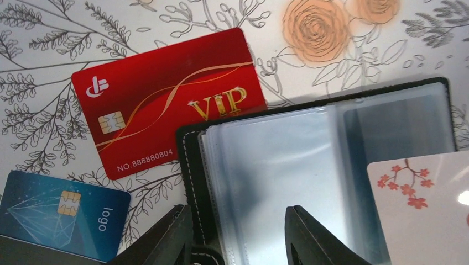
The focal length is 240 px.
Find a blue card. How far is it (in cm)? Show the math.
Location: (64, 215)
Edge pixels: (53, 248), (70, 180)
Size in pixels = sqrt((70 - 53)**2 + (248 - 180)**2) = 70 px
Real size ~ 3.2 cm
Distance = focal length * real size / size in pixels = 240 * 3.2 / 70 = 11.0 cm
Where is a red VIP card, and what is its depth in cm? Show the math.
Location: (186, 84)
Edge pixels: (89, 128), (255, 72)
Size in pixels = sqrt((255 - 89)**2 + (128 - 72)**2) = 175 px
Real size ~ 8.5 cm
Distance = focal length * real size / size in pixels = 240 * 8.5 / 175 = 11.7 cm
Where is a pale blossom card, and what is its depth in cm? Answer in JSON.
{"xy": [421, 183], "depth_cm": 9.9}
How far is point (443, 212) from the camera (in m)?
0.097
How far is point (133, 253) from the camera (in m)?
0.060
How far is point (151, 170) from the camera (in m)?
0.117
